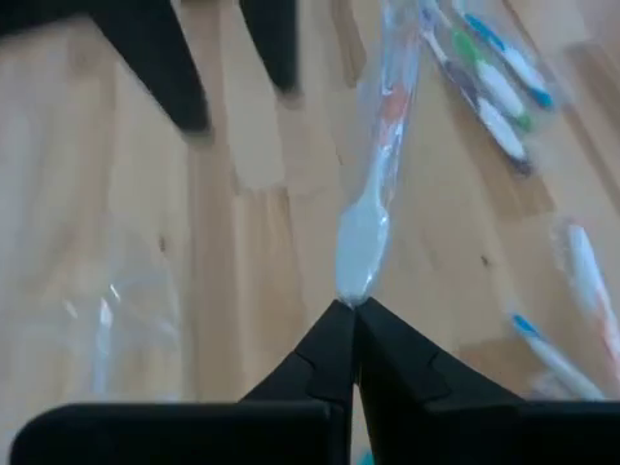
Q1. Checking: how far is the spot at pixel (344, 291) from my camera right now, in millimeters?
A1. Approx. 100 mm.

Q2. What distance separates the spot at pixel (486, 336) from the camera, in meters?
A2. Approx. 0.247 m.

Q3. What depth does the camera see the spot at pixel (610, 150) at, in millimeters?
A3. Approx. 283 mm.

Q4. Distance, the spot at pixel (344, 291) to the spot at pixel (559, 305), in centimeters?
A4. Approx. 20.5 cm.

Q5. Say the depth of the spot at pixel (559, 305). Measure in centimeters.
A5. Approx. 24.6 cm.

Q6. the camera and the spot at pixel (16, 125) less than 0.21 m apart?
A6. No.

